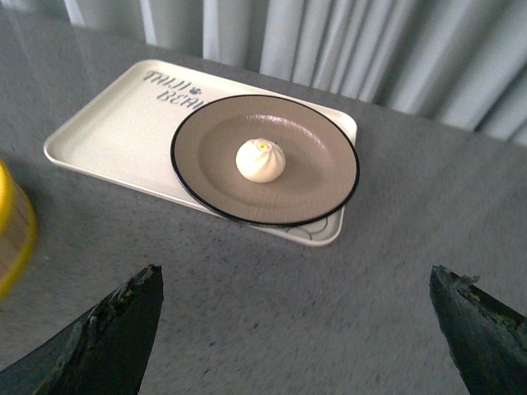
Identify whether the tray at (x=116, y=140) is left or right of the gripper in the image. My answer: left.
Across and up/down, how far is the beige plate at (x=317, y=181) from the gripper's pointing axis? To line the gripper up with the beige plate at (x=317, y=181) in its own frame, it should move 5.5 centimeters to the right and 10.6 centimeters down.
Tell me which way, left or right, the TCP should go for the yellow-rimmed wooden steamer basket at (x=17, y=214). Easy: left.
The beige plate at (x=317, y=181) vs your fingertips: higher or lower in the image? The beige plate at (x=317, y=181) is higher in the image.
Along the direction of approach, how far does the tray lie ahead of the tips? 33.7 centimeters ahead.
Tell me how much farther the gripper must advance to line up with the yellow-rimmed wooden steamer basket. 18.2 centimeters in the pointing direction.
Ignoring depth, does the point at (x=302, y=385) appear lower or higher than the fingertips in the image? The point at (x=302, y=385) is lower in the image.
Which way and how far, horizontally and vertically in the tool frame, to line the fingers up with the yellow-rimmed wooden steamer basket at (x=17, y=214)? The gripper should go 24.0 centimeters to the left and 9.4 centimeters down.
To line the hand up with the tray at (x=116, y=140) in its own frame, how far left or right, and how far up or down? In the gripper's frame, pointing the fingers straight at the tray at (x=116, y=140) calls for a shift of 20.4 centimeters to the left and 7.6 centimeters down.
